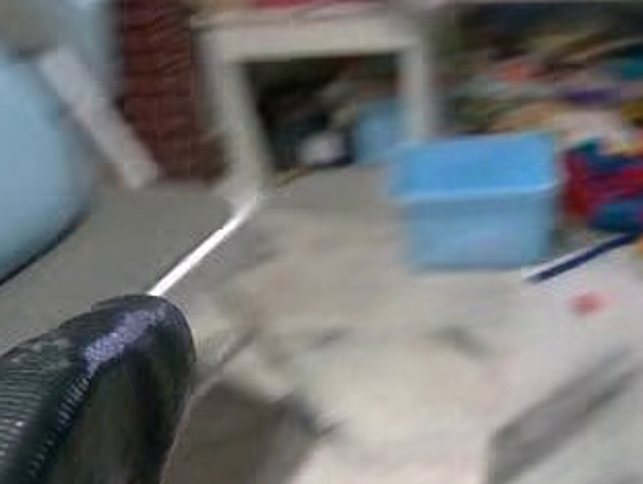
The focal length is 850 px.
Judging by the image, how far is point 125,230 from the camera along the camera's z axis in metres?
1.05

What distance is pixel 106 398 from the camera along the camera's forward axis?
76 mm

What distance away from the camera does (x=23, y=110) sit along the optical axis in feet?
3.45

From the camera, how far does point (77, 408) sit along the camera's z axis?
71mm

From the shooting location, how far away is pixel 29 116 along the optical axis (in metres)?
1.05

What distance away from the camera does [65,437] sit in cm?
6.8

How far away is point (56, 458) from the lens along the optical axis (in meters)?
0.07

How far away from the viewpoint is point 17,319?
3.027 feet

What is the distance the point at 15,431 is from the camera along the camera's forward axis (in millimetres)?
66
